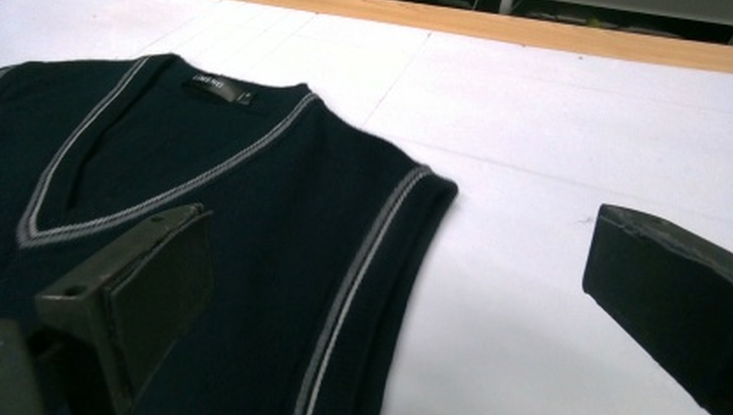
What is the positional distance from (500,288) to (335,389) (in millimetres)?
87

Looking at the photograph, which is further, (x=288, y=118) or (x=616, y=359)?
(x=288, y=118)

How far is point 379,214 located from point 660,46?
0.33 m

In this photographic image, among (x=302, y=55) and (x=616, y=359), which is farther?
(x=302, y=55)

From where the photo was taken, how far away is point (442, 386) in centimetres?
15.0

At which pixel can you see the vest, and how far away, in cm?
(284, 188), 21.5 cm

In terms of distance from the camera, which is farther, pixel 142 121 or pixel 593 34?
pixel 593 34

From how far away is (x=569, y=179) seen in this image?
0.720ft

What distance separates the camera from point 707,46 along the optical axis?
0.34m

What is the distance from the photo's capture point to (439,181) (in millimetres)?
213

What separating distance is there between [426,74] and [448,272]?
0.18 m

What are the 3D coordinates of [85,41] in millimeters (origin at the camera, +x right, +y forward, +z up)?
(-268, 359, 159)

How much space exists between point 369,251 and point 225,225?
77 mm

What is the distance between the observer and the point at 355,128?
0.25 metres

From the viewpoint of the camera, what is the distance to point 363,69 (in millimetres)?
305

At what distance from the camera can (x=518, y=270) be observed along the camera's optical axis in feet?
0.60

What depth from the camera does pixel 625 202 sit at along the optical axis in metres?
0.21

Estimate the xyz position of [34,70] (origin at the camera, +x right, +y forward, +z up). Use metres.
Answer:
(-0.275, 0.312, 0.113)
